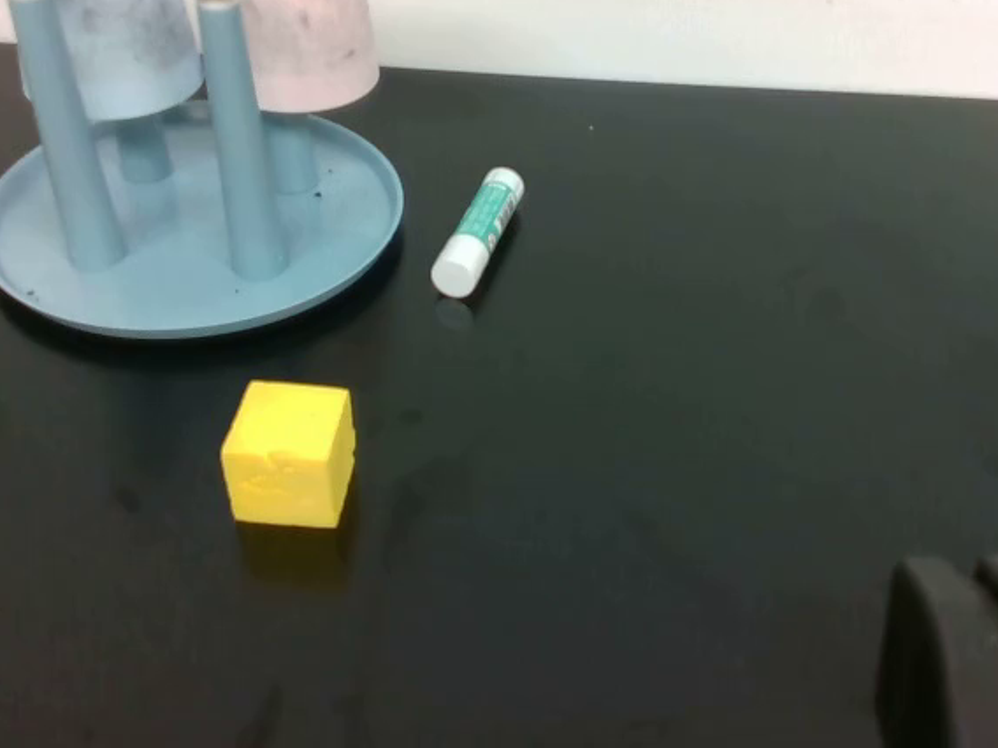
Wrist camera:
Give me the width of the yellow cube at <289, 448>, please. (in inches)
1.8 in
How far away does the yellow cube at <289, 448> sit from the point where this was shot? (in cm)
33.0 cm
